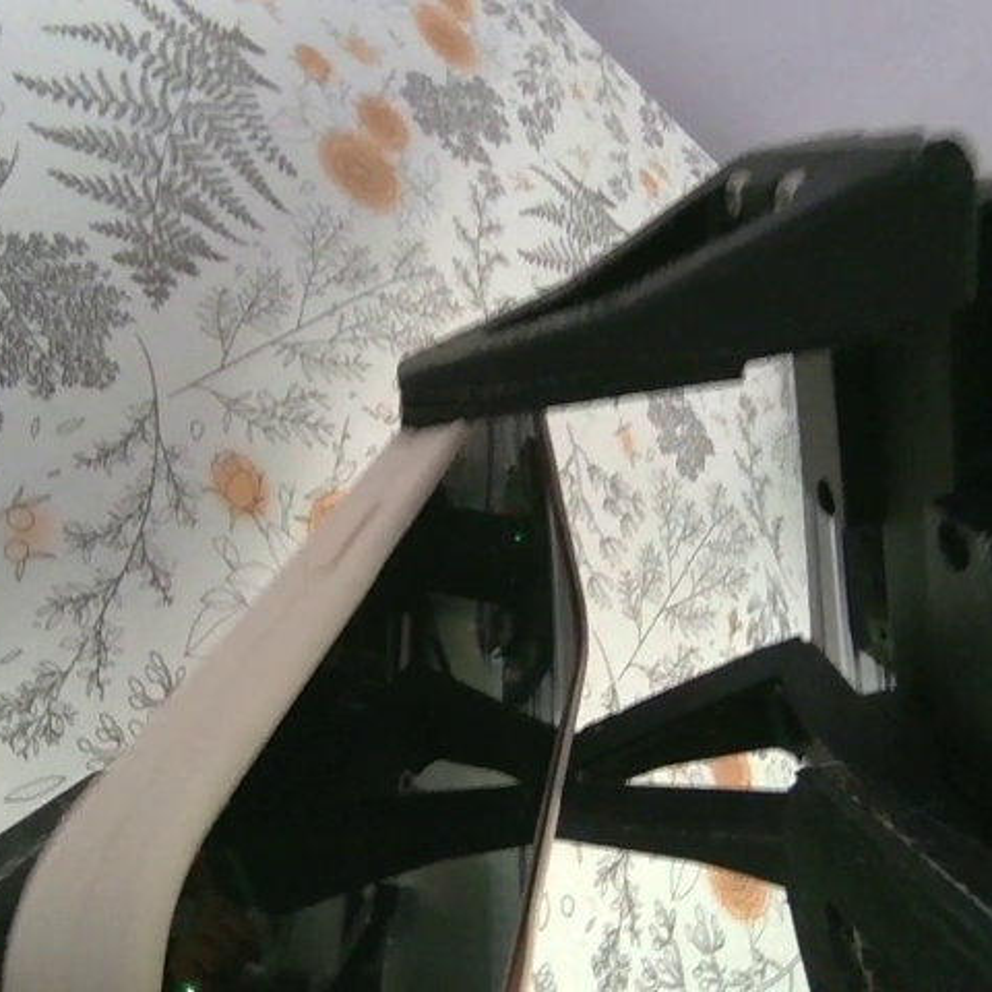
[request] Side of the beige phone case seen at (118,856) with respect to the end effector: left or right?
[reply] left
